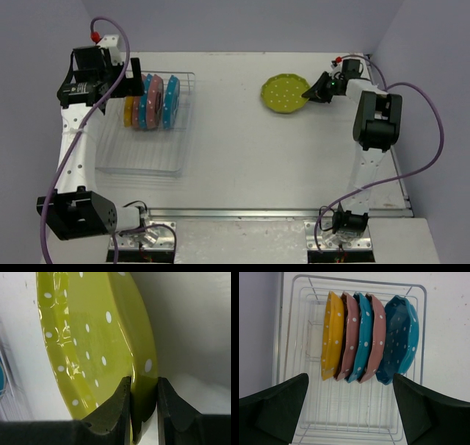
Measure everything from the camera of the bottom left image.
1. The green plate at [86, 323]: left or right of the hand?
left
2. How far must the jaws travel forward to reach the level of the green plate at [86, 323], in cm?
7.4 cm
